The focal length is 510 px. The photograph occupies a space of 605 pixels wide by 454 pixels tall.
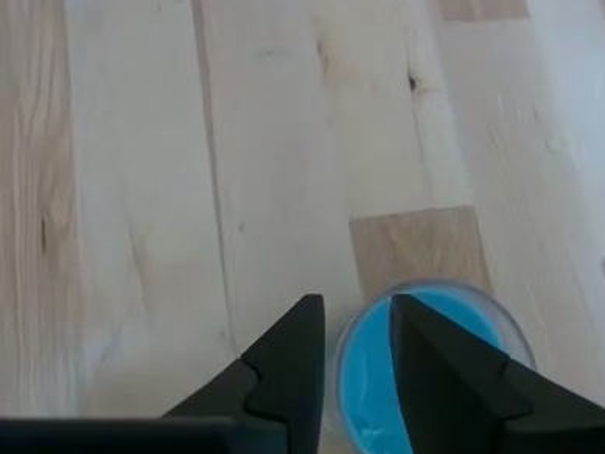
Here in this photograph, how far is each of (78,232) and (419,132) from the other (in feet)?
0.411

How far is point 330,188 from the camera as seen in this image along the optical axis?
0.180 meters

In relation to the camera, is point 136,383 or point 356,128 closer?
point 136,383

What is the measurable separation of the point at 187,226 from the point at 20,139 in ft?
0.207

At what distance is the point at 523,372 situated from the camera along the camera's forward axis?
7.0 cm

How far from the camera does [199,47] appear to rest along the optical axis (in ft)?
0.613

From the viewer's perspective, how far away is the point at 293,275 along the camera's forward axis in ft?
0.562

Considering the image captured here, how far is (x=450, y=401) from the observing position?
7.1 cm

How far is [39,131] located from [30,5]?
4.9 centimetres

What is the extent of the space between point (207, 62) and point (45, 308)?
0.331ft

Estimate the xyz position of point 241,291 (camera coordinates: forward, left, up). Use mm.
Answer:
(168, 20, -21)

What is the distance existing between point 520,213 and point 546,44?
76 mm

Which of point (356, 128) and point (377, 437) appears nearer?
point (377, 437)

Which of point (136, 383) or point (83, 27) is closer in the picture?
point (136, 383)

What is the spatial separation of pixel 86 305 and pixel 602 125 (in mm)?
205

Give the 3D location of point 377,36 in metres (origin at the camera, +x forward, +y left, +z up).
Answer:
(0.197, -0.029, 0.074)

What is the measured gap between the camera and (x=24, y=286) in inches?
6.30

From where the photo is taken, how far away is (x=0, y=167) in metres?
0.168

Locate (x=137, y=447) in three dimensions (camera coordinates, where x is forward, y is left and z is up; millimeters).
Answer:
(35, 12, -15)

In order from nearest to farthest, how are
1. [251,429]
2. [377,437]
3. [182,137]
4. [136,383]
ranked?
[251,429]
[377,437]
[136,383]
[182,137]

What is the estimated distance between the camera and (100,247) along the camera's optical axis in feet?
0.544

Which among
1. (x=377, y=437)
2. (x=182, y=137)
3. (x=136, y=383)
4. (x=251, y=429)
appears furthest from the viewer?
(x=182, y=137)

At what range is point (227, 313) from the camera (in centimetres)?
16.6
